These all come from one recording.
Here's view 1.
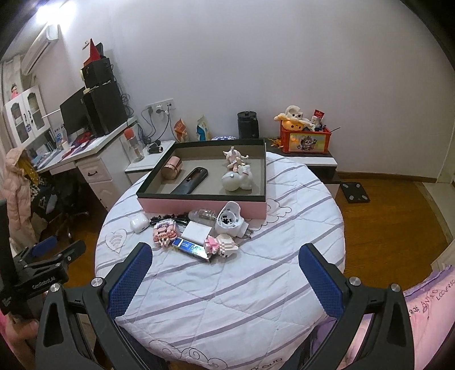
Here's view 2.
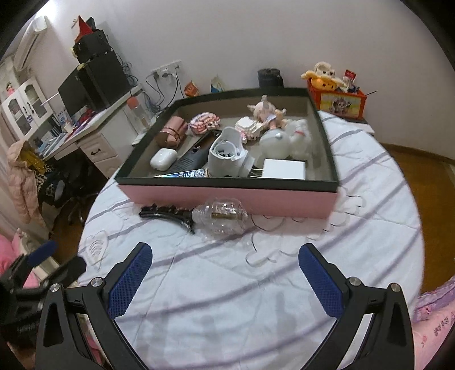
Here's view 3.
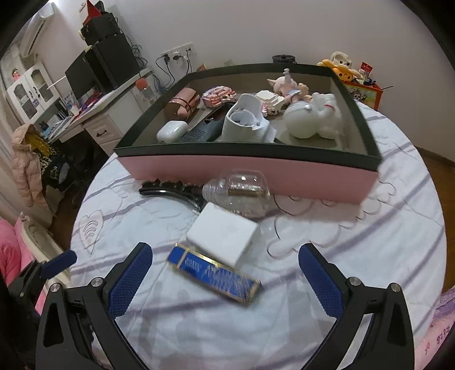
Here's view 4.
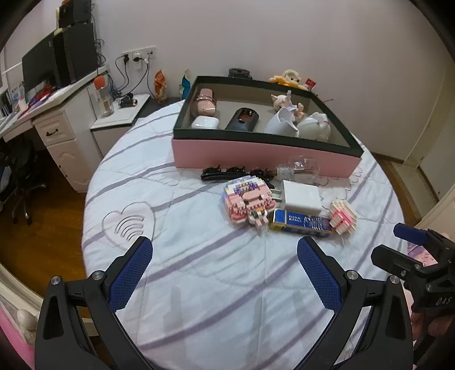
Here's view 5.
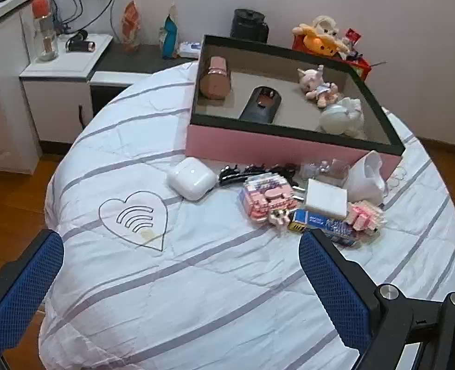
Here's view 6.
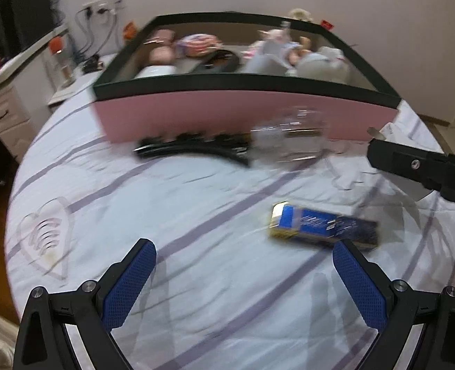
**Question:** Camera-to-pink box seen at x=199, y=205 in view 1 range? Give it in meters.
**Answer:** 0.340 metres

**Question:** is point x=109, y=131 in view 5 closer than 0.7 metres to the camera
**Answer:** Yes

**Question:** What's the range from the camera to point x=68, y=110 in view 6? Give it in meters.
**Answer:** 0.200 metres

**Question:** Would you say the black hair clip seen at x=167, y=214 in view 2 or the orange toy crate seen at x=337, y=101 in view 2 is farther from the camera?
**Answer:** The orange toy crate

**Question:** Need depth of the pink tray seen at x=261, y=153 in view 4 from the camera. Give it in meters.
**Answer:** 0.212 metres

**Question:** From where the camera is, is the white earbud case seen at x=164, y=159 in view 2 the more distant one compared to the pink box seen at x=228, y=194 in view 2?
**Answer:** Yes

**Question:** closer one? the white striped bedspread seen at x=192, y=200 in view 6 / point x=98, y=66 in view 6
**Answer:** The white striped bedspread seen at x=192, y=200 in view 6

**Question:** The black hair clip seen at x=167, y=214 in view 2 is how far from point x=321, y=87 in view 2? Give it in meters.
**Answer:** 0.894 metres

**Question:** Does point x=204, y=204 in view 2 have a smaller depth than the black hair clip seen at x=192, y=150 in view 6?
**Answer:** No

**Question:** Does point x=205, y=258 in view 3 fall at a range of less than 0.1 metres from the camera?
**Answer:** No

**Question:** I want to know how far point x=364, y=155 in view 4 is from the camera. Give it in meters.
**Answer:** 0.296 metres

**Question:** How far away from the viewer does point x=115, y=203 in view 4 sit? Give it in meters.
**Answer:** 0.181 metres

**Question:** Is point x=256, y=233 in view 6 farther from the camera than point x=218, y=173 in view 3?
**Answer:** No

